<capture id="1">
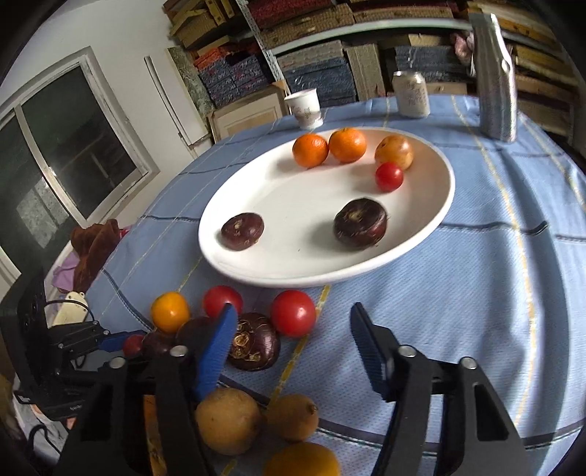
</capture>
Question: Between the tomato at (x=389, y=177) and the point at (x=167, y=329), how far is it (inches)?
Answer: 9.2 inches

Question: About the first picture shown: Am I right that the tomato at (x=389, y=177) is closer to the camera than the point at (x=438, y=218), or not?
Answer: no

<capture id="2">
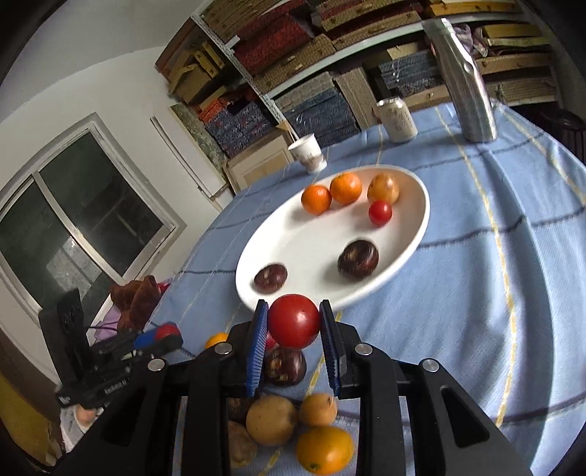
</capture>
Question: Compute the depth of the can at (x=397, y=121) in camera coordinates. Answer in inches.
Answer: 13.8 inches

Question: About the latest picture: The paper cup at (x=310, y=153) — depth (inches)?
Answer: 19.2 inches

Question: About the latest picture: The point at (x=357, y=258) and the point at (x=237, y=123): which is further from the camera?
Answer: the point at (x=237, y=123)

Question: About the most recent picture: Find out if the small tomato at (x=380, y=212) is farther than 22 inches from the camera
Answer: no

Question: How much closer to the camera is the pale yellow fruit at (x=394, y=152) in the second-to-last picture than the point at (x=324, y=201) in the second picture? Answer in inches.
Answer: 5.0 inches

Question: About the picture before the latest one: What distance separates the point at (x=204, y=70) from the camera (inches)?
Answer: 46.1 inches

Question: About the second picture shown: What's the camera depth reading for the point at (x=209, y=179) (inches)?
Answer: 62.0 inches

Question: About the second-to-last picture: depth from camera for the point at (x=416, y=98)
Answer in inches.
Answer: 11.4 inches

